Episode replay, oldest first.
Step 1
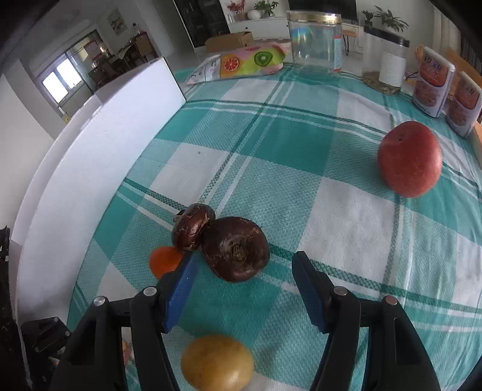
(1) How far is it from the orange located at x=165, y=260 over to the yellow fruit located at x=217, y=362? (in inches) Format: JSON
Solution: {"estimate_in": 3.2}
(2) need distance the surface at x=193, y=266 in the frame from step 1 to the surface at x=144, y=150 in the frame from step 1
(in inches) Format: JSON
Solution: {"estimate_in": 8.6}
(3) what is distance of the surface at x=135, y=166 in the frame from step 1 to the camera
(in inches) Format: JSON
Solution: {"estimate_in": 9.1}
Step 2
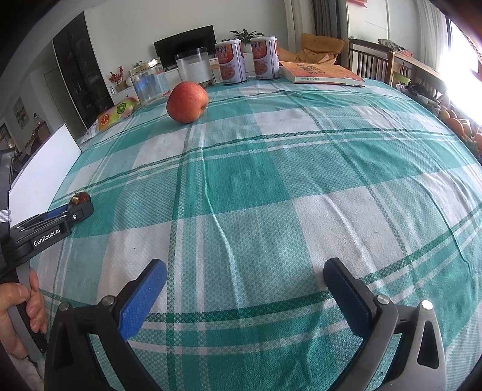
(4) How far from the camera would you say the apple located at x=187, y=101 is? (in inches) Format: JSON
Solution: {"estimate_in": 9.0}
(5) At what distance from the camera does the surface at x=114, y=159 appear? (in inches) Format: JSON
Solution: {"estimate_in": 9.6}
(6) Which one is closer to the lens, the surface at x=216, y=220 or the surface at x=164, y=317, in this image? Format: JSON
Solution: {"estimate": "surface at x=164, y=317"}
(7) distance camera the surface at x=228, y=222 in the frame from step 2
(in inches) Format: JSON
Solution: {"estimate_in": 5.5}
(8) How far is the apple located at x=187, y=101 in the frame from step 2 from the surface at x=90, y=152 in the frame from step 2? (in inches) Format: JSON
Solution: {"estimate_in": 11.1}
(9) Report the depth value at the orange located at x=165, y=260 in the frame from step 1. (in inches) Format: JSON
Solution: {"estimate_in": 4.9}
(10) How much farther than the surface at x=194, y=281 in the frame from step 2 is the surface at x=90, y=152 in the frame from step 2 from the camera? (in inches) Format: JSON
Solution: {"estimate_in": 7.5}
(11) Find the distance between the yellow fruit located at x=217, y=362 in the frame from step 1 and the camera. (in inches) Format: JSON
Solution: {"estimate_in": 3.1}
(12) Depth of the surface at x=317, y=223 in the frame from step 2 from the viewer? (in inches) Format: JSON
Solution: {"estimate_in": 5.1}
